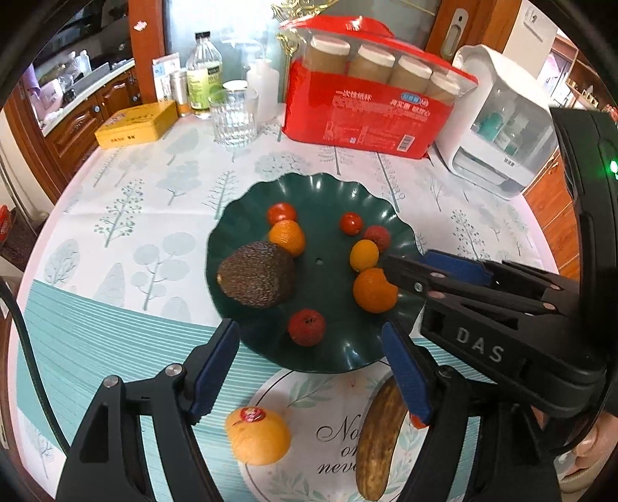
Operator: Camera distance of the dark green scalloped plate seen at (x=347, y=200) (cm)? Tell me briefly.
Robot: The dark green scalloped plate seen at (x=347, y=200) sits about 30.0 centimeters away.
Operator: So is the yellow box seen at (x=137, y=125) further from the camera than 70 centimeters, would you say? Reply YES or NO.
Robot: NO
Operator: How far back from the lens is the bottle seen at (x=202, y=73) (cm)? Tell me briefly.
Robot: Its depth is about 31.0 centimeters.
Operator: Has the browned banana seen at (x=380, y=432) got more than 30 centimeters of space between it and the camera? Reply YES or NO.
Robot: NO
